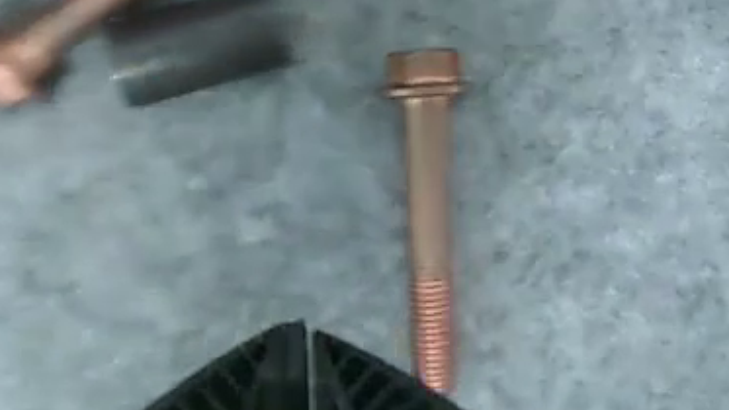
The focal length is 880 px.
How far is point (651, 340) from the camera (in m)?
0.202
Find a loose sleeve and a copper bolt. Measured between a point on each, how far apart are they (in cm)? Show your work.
Loose sleeve: at (196, 45), depth ≈ 17.3 cm
Copper bolt: at (425, 219), depth ≈ 18.7 cm
Gap in the image plane ≈ 5.7 cm
Depth gap = 18.7 − 17.3 = 1.4 cm
Distance = √(gap in the image plane² + depth gap²) = √(5.7² + 1.4²) = 5.9 cm
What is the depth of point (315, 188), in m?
0.193
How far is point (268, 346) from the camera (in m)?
0.121
